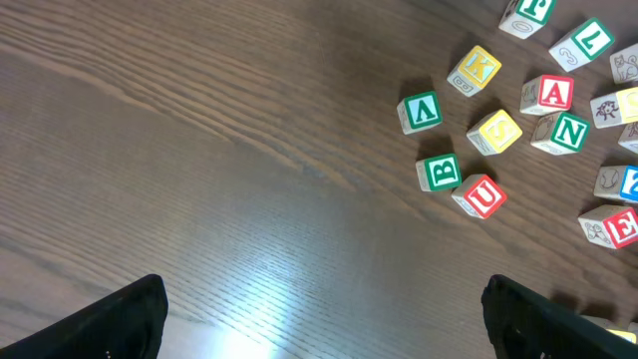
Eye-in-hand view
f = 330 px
(1) From the camera's view, to sweep the wooden block at (x=477, y=69) away from the gripper, do you sweep to the left?
Solution: no
(2) If the arm reached for the image centre instead of the red-bordered cube at (x=479, y=195), which way would it need to shift to reach the red-bordered cube at (x=479, y=195), left or right?
Solution: right
